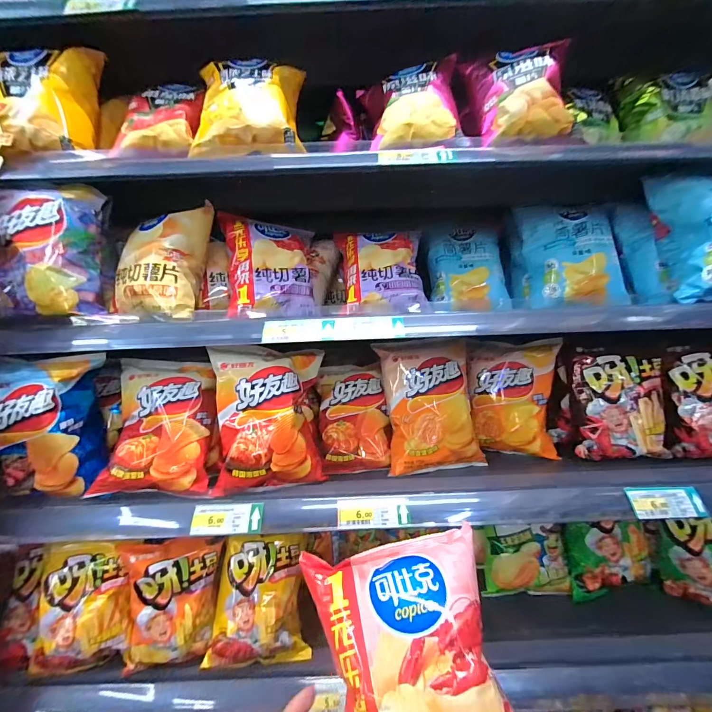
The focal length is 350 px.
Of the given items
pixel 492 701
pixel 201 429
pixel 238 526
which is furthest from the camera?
pixel 201 429

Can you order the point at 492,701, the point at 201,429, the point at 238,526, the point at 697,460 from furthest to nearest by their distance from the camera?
the point at 697,460, the point at 201,429, the point at 238,526, the point at 492,701

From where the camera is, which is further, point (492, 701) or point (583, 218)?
point (583, 218)

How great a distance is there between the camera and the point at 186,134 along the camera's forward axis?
0.509 m

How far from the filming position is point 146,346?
560 millimetres

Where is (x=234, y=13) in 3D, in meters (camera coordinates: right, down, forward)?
(-0.182, -0.513, 0.526)

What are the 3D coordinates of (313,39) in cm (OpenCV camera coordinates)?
(-7.0, -52.4, 58.1)

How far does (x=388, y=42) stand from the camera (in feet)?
1.886

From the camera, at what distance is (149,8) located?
484 mm

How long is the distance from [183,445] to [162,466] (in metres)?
0.038

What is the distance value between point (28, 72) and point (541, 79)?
0.715 m

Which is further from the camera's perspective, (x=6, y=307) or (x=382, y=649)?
(x=6, y=307)

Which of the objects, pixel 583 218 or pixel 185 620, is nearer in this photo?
pixel 185 620

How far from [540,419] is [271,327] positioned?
48.8 cm

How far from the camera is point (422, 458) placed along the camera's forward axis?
0.551 m

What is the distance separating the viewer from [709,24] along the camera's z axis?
526 millimetres

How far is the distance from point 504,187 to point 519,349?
1.087ft

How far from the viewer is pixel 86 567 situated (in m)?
0.524

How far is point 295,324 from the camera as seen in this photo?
48.2 cm

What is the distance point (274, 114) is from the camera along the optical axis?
19.32 inches

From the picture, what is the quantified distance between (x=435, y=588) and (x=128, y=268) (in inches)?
21.71

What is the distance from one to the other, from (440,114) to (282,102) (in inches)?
8.93

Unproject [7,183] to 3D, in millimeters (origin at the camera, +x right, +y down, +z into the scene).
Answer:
(-475, -234, 478)
